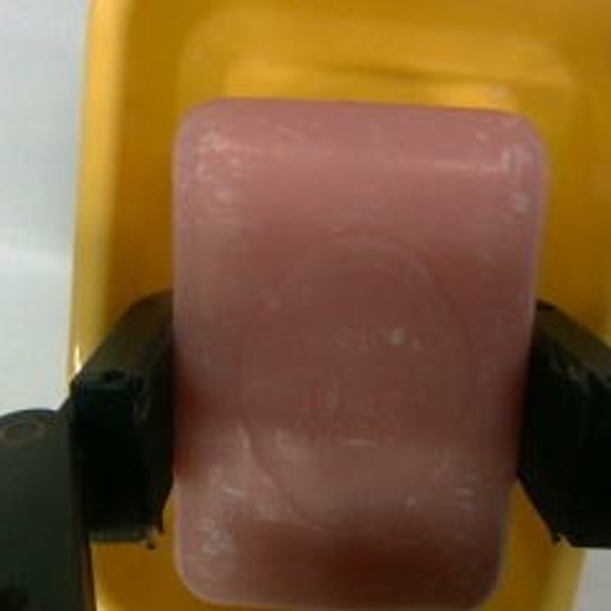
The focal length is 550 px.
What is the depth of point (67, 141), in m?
0.12
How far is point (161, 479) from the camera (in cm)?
7.3
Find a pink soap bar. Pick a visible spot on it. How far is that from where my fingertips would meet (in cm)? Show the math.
Where the fingertips would meet: at (325, 347), depth ~ 11.2 cm
Pink soap bar: at (360, 344), depth ~ 6.8 cm
Ahead = object depth - fingertip depth = 6.8 - 11.2 = -4.4 cm
Right of the fingertips ~ 0.1 cm
Down from the fingertips ~ -0.4 cm
Straight-line distance = sqrt(ahead**2 + right**2 + down**2) = sqrt((-4.4)**2 + 0.1**2 + (-0.4)**2) = 4.4 cm
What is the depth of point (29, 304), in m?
0.13
